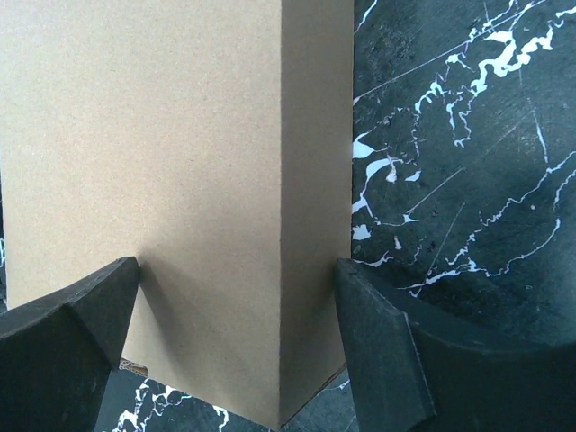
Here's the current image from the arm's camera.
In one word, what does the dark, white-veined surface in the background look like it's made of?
Marble

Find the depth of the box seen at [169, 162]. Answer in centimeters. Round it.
Approx. 14 cm

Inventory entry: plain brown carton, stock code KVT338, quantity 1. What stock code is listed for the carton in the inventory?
The carton's stock code is KVT338.

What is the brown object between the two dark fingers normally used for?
It is normally used for packing, storing or shipping things.

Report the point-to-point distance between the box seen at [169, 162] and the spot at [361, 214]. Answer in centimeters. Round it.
Approx. 8 cm

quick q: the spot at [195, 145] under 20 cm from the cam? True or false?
True

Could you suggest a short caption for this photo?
Gripper holding a plain cardboard box

